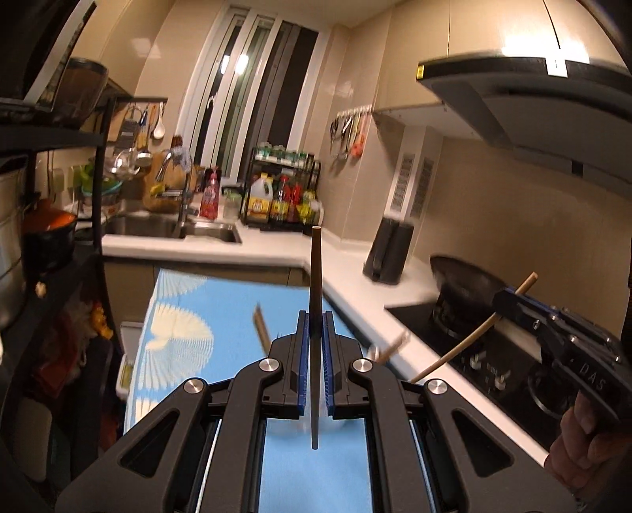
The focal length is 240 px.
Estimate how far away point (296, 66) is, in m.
1.206
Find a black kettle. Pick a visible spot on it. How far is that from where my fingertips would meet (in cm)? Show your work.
Where the fingertips would meet: at (316, 320), depth ≈ 13.1 cm
Black kettle: at (385, 264), depth ≈ 86.2 cm
Ahead = object depth − fingertip depth = 86.2 − 13.1 = 73.1 cm
Right of the fingertips ≈ 24.9 cm
Down from the fingertips ≈ -0.8 cm
Total distance = √(ahead² + right² + down²) = √(73.1² + 24.9² + (-0.8)²) = 77.2 cm
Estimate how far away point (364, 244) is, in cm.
122.6
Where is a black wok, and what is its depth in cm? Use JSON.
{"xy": [474, 283], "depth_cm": 72.6}
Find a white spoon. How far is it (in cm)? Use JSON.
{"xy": [158, 132], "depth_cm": 97.2}
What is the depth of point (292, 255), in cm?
97.4
